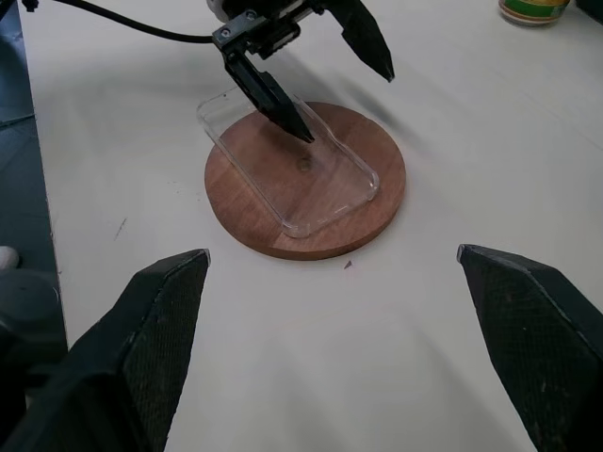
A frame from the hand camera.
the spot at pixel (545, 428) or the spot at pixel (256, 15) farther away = the spot at pixel (256, 15)
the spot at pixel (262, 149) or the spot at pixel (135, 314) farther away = the spot at pixel (262, 149)
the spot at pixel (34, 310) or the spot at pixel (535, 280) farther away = the spot at pixel (34, 310)
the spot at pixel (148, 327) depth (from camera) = 64 mm
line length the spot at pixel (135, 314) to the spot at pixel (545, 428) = 76 mm
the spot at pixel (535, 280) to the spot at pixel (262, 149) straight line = 224 mm
